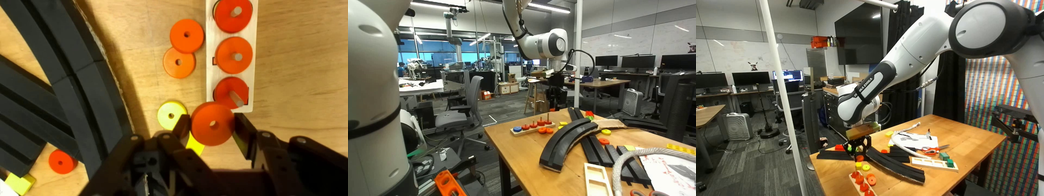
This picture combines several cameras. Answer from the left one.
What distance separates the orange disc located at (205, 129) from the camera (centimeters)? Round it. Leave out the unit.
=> 16
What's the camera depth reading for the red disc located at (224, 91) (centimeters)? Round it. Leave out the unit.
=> 22
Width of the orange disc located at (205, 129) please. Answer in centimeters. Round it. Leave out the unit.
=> 3
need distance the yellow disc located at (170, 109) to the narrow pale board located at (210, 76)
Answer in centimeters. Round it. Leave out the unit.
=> 6
